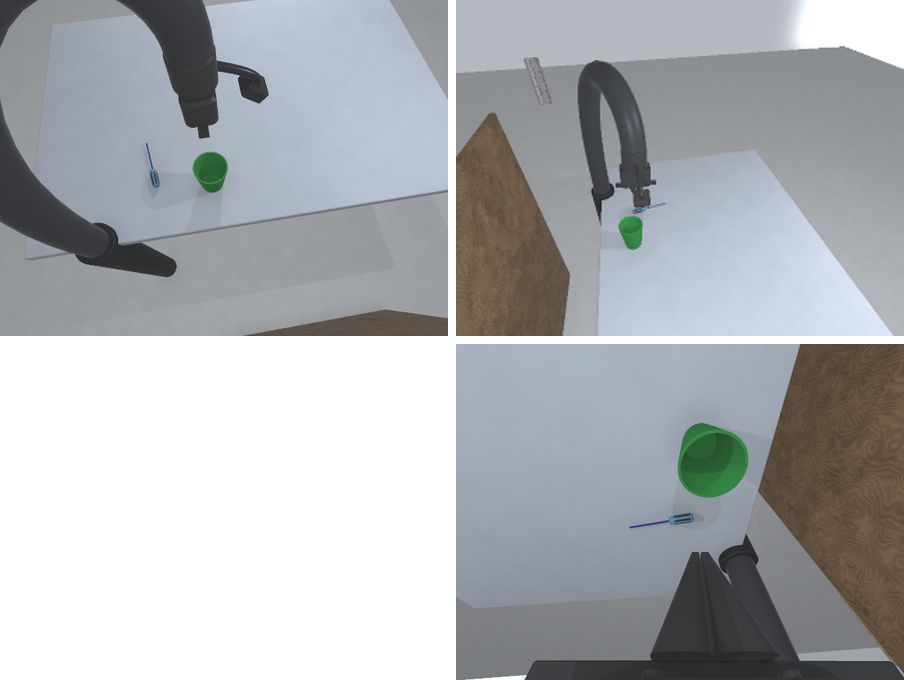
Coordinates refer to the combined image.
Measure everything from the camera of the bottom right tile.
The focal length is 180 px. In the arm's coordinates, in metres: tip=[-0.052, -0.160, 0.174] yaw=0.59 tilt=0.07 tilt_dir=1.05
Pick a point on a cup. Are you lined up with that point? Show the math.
Cup: at (711, 461)
Spot straight below the gripper: (681, 460)
Error right in the picture ~ 0.047 m
Error up in the picture ~ -0.020 m
Picture right, in the arm's axes = (cos(yaw), sin(yaw)) = (cos(0.59), sin(0.59)) = (0.831, 0.556)
Picture up, in the arm's axes = (-sin(yaw), cos(yaw)) = (-0.556, 0.831)
Move = error right * picture right + error up * picture up = 0.047 * (0.831, 0.556) + (-0.020) * (-0.556, 0.831) = (0.050, 0.010) m
New position = tip + move = (-0.052, -0.160) + (0.050, 0.010) = (-0.002, -0.150) m
Length of the move = sqrt(0.050**2 + 0.010**2) = 0.051 m
Lined up (within 0.02 m)? 0.051 >= 0.02, so no
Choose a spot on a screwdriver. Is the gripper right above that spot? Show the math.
Screwdriver: at (673, 521)
Spot straight below the gripper: (681, 460)
Error right in the picture ~ -0.012 m
Error up in the picture ~ -0.134 m
Picture right, in the arm's axes = (cos(yaw), sin(yaw)) = (cos(0.59), sin(0.59)) = (0.831, 0.556)
Picture up, in the arm's axes = (-sin(yaw), cos(yaw)) = (-0.556, 0.831)
Move = error right * picture right + error up * picture up = -0.012 * (0.831, 0.556) + (-0.134) * (-0.556, 0.831) = (0.065, -0.118) m
New position = tip + move = (-0.052, -0.160) + (0.065, -0.118) = (0.013, -0.278) m
Length of the move = sqrt(0.065**2 + (-0.118)**2) = 0.135 m
Lined up (within 0.02 m)? 0.135 >= 0.02, so no
